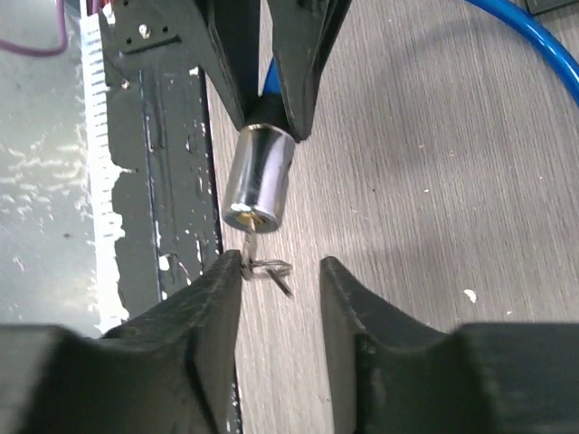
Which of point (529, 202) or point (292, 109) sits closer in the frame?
point (292, 109)

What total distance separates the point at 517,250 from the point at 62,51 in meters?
0.461

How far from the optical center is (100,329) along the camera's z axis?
0.364 meters

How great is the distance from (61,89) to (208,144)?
0.180 meters

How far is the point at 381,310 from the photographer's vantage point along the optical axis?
91 mm

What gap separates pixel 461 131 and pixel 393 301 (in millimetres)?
139

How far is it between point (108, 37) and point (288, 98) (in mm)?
327

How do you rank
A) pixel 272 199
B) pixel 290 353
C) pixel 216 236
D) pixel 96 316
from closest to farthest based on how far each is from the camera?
pixel 272 199 → pixel 290 353 → pixel 216 236 → pixel 96 316

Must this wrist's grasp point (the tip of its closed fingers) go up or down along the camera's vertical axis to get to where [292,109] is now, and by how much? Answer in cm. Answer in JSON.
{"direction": "up", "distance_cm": 6.0}

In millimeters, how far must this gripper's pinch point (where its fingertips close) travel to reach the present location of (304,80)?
68

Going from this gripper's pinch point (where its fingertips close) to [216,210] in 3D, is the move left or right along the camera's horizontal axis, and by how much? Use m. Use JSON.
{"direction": "left", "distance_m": 0.061}

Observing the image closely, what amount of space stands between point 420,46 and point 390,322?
0.287m

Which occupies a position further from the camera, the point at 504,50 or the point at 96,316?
the point at 96,316

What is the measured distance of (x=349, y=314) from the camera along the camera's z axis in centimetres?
8.8

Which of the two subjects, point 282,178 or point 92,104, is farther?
point 92,104

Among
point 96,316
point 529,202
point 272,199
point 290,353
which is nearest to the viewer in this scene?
point 272,199

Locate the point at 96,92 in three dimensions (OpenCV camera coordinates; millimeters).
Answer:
(-192, -124, 387)

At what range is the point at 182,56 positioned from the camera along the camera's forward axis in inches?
14.41

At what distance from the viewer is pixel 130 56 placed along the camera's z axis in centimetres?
37.9

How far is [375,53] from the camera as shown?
0.317 metres

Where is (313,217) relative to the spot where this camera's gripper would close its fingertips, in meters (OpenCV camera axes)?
(0.023, -0.017, 0.171)

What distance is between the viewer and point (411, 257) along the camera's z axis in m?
0.298

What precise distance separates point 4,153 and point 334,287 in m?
0.448

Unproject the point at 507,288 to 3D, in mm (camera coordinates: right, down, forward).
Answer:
(156, 51, 278)

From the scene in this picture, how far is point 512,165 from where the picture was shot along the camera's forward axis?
0.930ft

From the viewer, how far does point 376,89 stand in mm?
315

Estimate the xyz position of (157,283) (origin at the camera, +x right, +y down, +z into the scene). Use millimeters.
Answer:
(-119, 60, 351)
